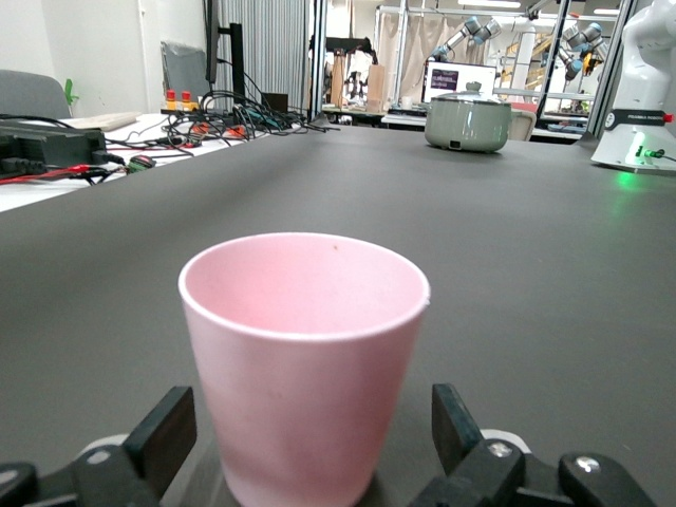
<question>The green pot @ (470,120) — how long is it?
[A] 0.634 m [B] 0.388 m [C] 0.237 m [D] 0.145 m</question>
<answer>C</answer>
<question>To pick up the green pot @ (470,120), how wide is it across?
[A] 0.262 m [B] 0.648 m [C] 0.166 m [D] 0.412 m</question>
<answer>C</answer>
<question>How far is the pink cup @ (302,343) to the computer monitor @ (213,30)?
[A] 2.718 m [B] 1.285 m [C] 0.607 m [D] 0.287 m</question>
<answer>B</answer>
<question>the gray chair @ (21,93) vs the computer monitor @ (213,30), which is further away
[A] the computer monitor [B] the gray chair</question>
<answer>B</answer>
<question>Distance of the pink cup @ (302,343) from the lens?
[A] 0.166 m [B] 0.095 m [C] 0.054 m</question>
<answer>B</answer>
